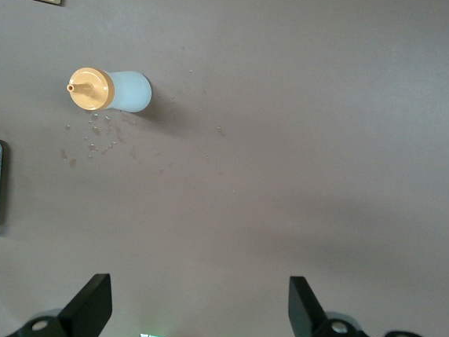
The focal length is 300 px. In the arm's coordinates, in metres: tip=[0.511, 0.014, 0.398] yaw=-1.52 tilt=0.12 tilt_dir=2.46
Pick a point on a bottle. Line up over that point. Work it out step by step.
Bottle: pixel (96, 89)
Where the gripper would land: (231, 160)
Gap right in the image ≈ -0.164 m
Gap up in the image ≈ 0.117 m
Image right, in the arm's axes = (cos(yaw), sin(yaw)) = (cos(-1.52), sin(-1.52)) = (0.051, -0.999)
Image up, in the arm's axes = (-sin(yaw), cos(yaw)) = (0.999, 0.051)
Move = gap right × image right + gap up × image up = -0.164 × (0.051, -0.999) + 0.117 × (0.999, 0.051) = (0.109, 0.170) m
New position = tip + move = (0.511, 0.014) + (0.109, 0.170) = (0.620, 0.184) m
Length of the move = √(0.109² + 0.170²) = 0.202 m
Lined up to begin with (within 0.02 m)? 0.202 ≥ 0.02, so no
